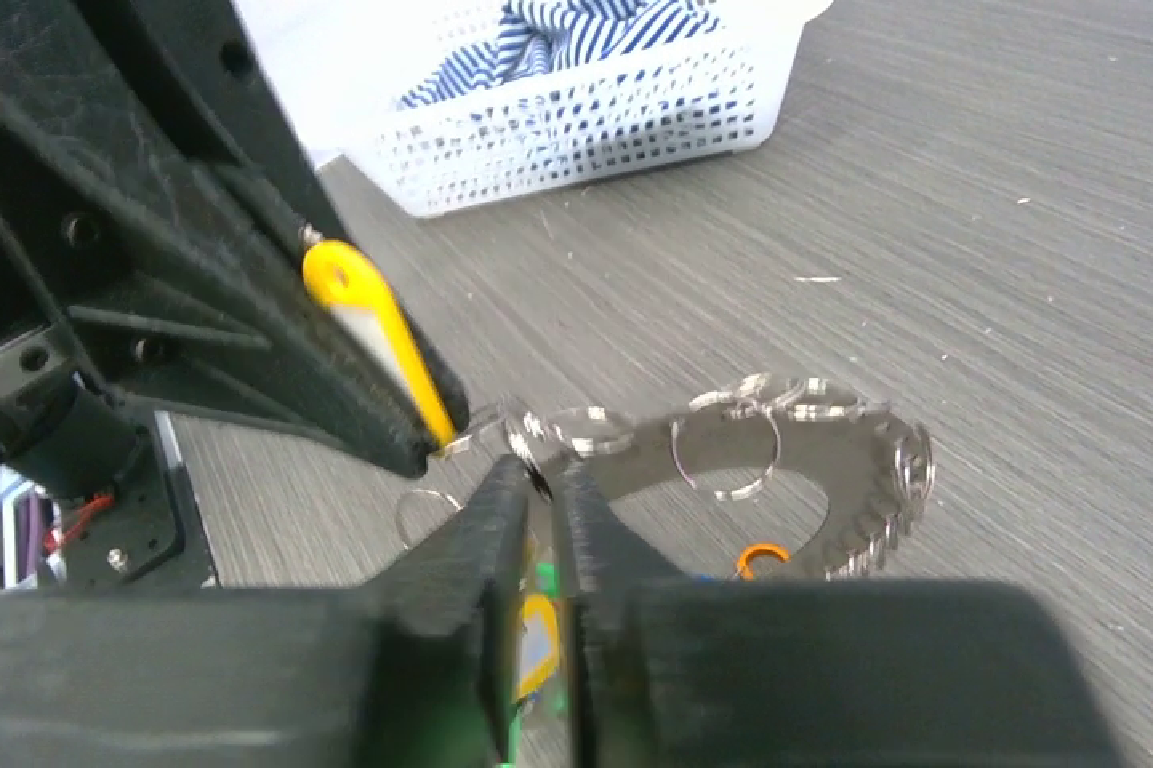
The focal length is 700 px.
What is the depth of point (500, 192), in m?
0.509
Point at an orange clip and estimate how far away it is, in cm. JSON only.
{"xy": [766, 551], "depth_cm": 30.4}
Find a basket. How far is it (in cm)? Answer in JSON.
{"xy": [666, 104], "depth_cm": 43.5}
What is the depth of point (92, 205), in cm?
13.4
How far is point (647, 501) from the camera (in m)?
0.342
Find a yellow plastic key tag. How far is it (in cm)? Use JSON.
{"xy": [346, 284], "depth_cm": 12.2}
